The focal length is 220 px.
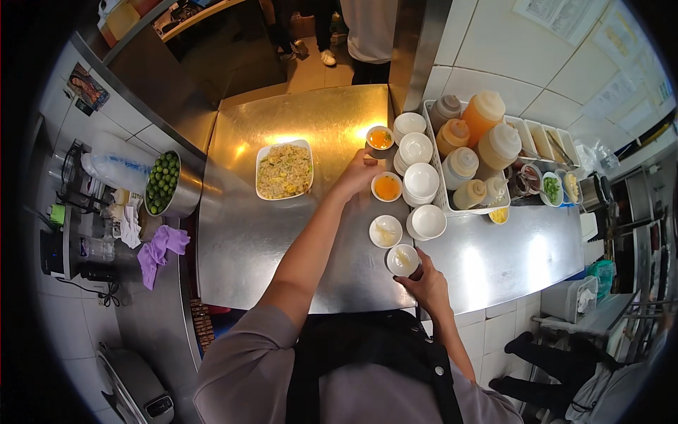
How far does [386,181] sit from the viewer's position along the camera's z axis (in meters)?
0.51

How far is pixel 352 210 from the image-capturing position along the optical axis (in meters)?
0.56

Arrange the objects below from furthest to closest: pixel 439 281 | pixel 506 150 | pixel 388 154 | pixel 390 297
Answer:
pixel 388 154
pixel 390 297
pixel 439 281
pixel 506 150

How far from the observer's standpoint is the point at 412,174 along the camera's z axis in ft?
1.39

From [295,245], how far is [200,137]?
513mm

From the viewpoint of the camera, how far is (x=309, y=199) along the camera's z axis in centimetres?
53.2

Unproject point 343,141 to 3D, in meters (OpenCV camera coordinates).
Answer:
(-0.041, -0.175, 0.552)

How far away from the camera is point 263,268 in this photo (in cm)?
48.3

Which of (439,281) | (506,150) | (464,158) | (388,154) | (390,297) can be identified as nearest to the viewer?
(506,150)

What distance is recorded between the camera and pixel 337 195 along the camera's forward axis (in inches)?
15.81

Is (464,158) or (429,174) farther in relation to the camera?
(429,174)

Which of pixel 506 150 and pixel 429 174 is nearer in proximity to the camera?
pixel 506 150

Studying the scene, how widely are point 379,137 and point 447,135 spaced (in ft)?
0.64

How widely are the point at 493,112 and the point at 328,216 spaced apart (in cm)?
37.2

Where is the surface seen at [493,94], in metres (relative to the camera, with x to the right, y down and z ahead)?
(0.252, -0.213, 0.310)

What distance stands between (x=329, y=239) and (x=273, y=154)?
0.27 metres

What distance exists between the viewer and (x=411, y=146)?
44.9cm

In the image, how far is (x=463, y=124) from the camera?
0.37 meters

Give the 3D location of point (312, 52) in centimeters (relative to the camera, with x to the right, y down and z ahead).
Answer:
(-48.8, -164.9, 184.1)

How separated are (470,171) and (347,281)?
357 millimetres

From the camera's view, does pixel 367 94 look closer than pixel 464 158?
No

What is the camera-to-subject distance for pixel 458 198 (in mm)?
425

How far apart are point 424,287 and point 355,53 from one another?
105.1 cm
